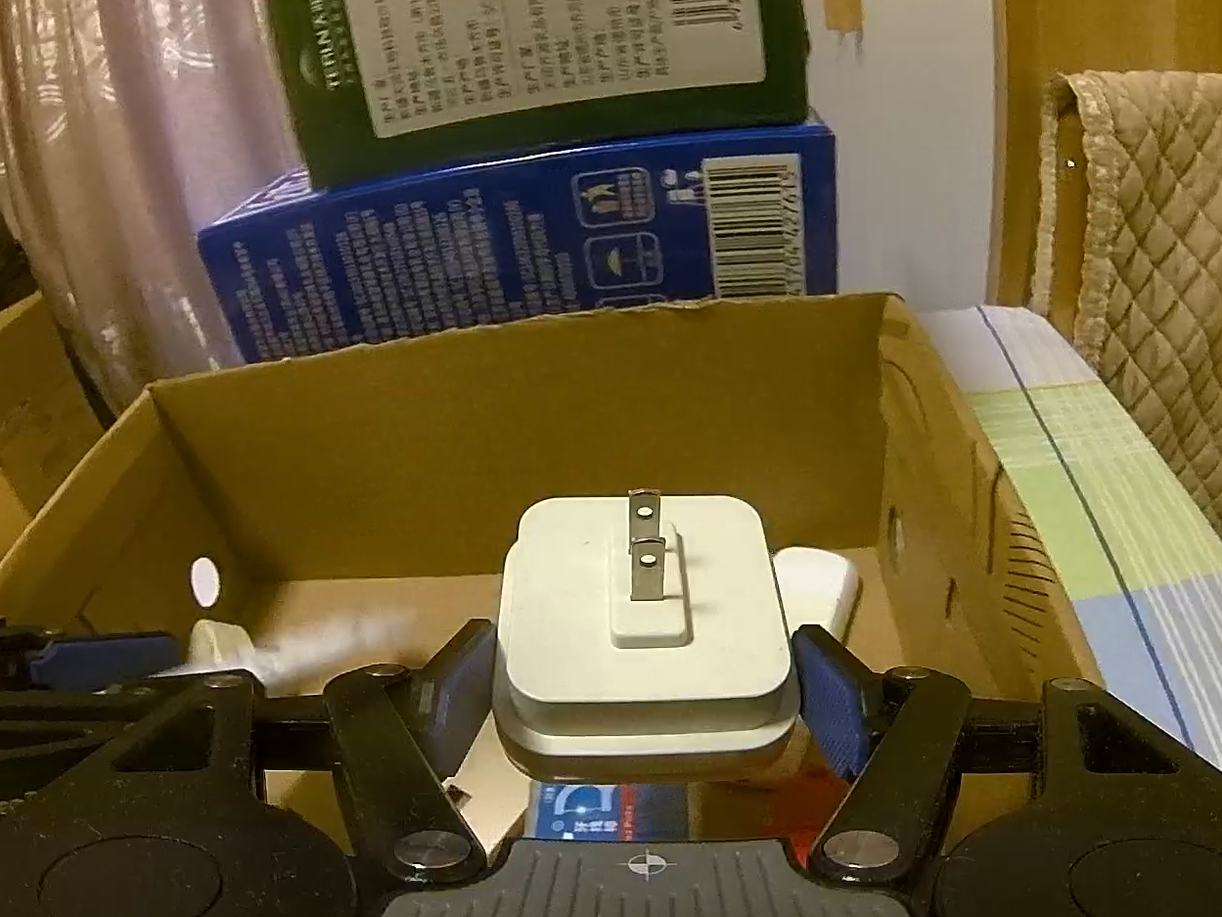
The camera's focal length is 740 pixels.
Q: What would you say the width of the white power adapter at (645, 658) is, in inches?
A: 2.0
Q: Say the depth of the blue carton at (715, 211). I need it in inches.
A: 10.4
